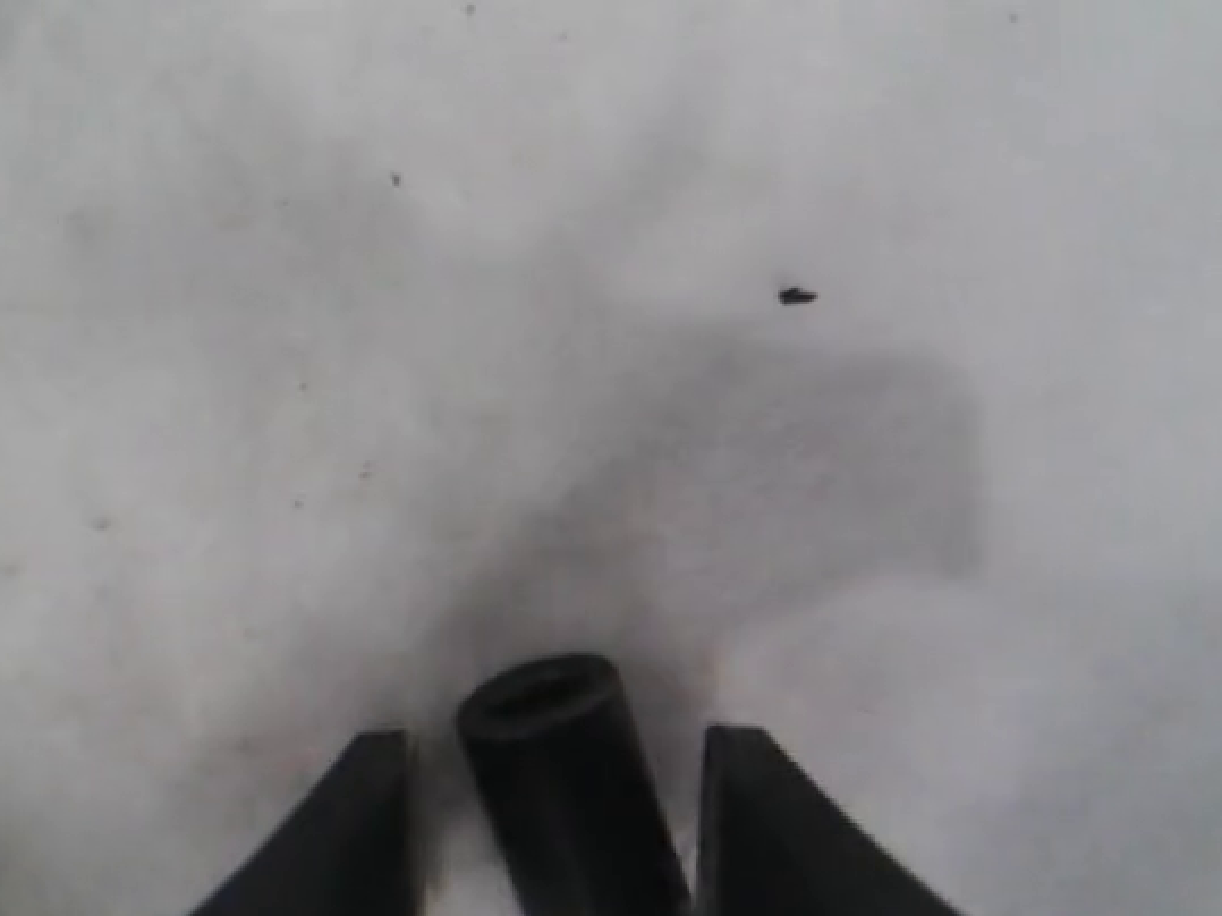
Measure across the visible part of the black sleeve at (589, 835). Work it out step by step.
Actual size ≈ 1.8 cm
Endpoints: (506, 866), (661, 810)
Size in the image = √((661 − 506)² + (866 − 810)²) = 165 px
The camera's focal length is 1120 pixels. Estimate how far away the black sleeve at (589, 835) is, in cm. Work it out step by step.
Distance from the camera = focal length × actual size / size in the image = 1120 × 1.8 / 165 = 12.2 cm
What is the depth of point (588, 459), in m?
0.127
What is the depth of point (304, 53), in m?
0.113
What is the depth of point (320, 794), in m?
0.099
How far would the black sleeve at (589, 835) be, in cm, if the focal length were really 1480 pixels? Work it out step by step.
Distance from the camera = focal length × actual size / size in the image = 1480 × 1.8 / 165 = 16.1 cm
